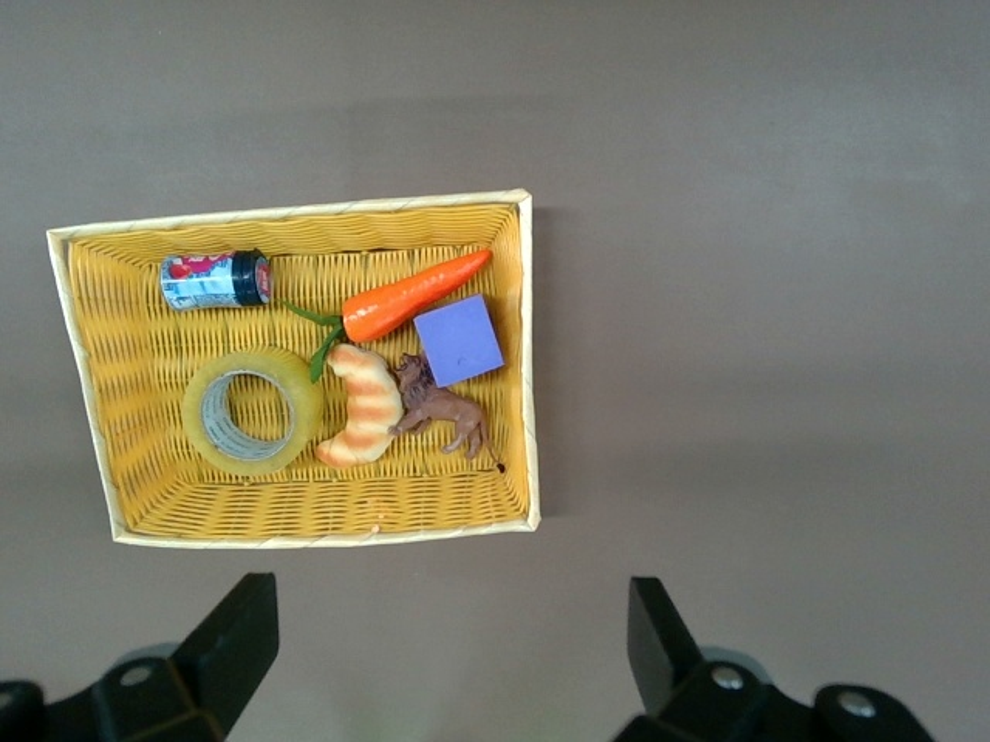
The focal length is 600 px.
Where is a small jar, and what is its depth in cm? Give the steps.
Position in the image: (232, 279)
Edge pixels: (161, 285), (269, 276)
Span in the image = sqrt((269 - 161)^2 + (285 - 276)^2) = 108 px
Physical span: about 8.6 cm
Distance = focal length * physical span / span in the image = 600 * 8.6 / 108 = 47.8 cm
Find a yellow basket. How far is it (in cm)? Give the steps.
Position in the image: (139, 348)
Edge pixels: (84, 393), (530, 361)
Span in the image = sqrt((530 - 84)^2 + (393 - 361)^2) = 447 px
Physical span: about 38.3 cm
Distance = focal length * physical span / span in the image = 600 * 38.3 / 447 = 51.4 cm
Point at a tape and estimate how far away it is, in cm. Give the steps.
Position in the image: (235, 452)
Edge pixels: (183, 425), (321, 400)
Span in the image = sqrt((321 - 183)^2 + (425 - 400)^2) = 140 px
Physical span: about 12.0 cm
Distance = focal length * physical span / span in the image = 600 * 12.0 / 140 = 51.4 cm
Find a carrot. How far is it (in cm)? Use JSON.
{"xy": [373, 313], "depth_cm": 51.8}
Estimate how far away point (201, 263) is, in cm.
49.9
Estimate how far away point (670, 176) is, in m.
0.54
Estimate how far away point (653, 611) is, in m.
0.13
